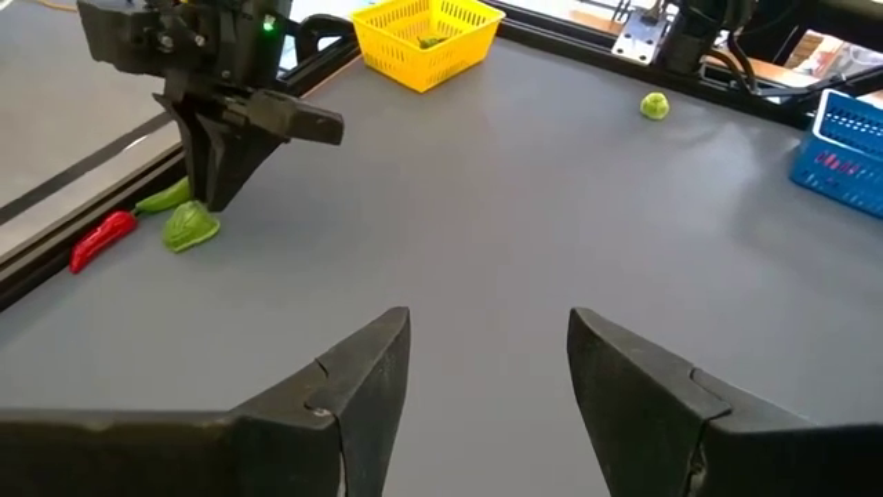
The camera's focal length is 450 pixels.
Seen from the wrist camera, the green vegetable @ (191, 227) is offset from the fingertips by 197 millimetres left.
To reach the red chili, the hand has to go left.
In the pointing direction, the distance still to close between the jaws and the green vegetable @ (191, 227) is 214 millimetres.
Measured from the camera, the red chili is 320 millimetres away.
